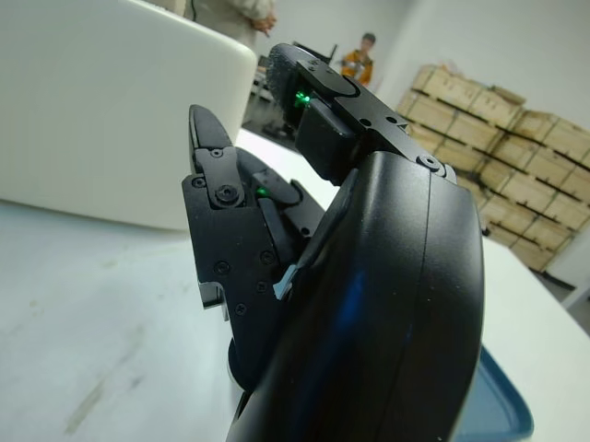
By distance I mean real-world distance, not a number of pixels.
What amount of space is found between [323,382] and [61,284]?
0.626 feet

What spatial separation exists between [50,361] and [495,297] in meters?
0.507

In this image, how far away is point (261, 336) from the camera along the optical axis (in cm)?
6.7

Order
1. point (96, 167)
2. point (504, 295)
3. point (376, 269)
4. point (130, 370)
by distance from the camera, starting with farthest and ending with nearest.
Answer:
point (504, 295) > point (96, 167) > point (130, 370) > point (376, 269)

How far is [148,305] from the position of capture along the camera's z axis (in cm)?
18.1

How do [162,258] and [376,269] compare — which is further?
[162,258]

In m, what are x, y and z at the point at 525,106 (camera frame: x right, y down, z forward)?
(2.578, -1.176, 2.908)

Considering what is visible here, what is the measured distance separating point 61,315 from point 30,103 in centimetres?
13.2

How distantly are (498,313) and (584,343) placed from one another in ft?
0.551

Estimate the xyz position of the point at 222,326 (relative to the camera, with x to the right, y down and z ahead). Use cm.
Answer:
(-4.2, 7.5, 18.9)

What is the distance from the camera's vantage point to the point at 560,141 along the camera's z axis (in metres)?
2.566

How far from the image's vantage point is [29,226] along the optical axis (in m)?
0.194

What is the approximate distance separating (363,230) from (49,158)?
0.228 meters

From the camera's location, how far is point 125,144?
0.197 meters

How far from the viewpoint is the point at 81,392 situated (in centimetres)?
13.1

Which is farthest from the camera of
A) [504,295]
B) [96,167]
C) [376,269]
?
[504,295]

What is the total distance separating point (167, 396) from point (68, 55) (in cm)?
20.3

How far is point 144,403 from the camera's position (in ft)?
0.449

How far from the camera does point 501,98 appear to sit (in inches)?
117.55

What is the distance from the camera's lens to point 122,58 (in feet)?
0.554

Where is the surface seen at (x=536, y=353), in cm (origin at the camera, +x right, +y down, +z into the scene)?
(30.4, 16.6, 32.6)

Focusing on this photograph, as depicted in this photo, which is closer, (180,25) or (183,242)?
(180,25)
